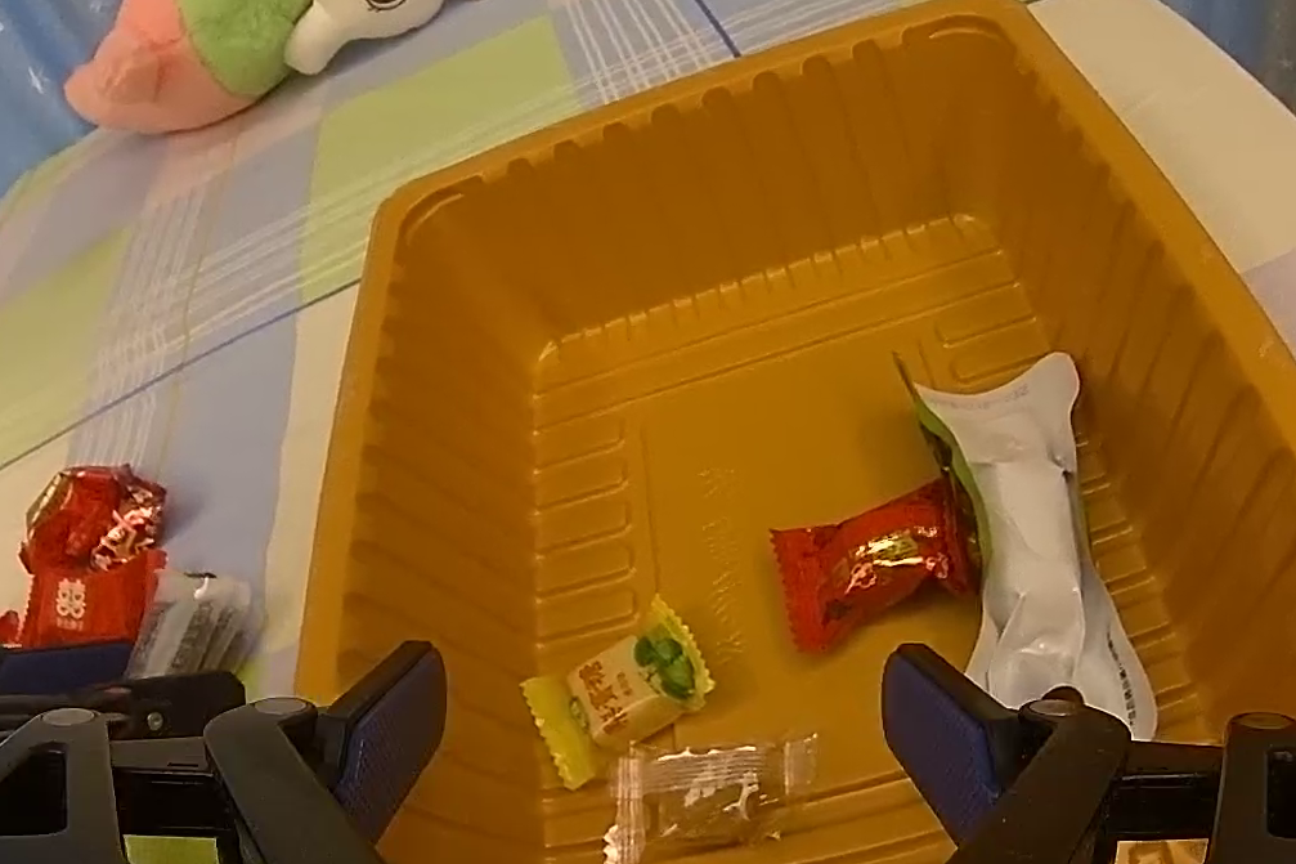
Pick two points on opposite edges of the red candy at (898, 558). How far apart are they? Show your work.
Actual span ≈ 4.7 cm
Edges: (782, 597), (971, 534)
Span in pixels = √((971 - 782)² + (597 - 534)²) = 199 px
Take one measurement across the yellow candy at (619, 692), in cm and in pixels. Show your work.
Actual span ≈ 4.4 cm
Edges: (545, 740), (695, 644)
Span in pixels = √((695 - 545)² + (740 - 644)²) = 178 px
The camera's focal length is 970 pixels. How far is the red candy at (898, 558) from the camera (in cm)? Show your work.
Distance = focal length × actual span / span in pixels = 970 × 4.7 / 199 = 22.9 cm
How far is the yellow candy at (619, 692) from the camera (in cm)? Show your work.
Distance = focal length × actual span / span in pixels = 970 × 4.4 / 178 = 24.0 cm
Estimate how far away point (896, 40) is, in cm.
27.0
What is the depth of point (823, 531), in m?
0.235
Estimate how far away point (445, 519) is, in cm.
25.0
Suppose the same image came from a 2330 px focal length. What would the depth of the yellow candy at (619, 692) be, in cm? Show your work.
Distance = focal length × actual span / span in pixels = 2330 × 4.4 / 178 = 57.6 cm
